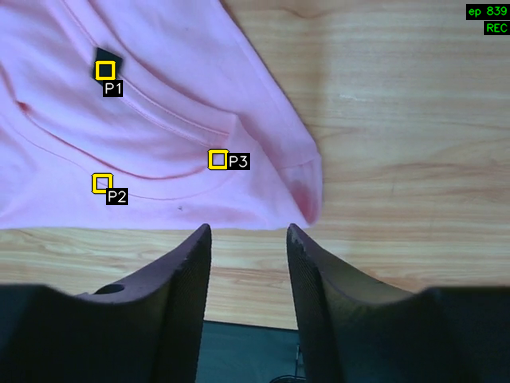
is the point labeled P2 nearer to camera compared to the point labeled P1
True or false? false
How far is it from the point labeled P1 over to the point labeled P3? Close to 0.081m.
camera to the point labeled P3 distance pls Maybe 0.189m.
